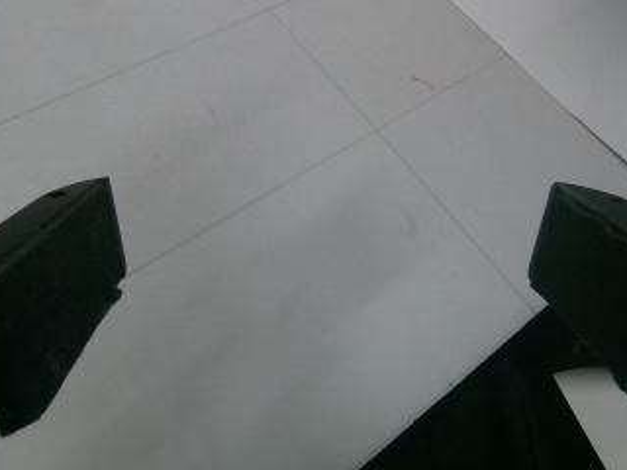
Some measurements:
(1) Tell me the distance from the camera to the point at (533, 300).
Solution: 18.2 cm
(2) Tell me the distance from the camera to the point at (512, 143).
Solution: 21.3 cm
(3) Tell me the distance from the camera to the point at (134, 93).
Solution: 19.6 cm
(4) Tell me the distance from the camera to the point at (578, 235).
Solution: 7.6 cm
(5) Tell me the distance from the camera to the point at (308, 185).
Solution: 18.9 cm
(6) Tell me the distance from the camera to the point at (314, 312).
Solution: 16.8 cm
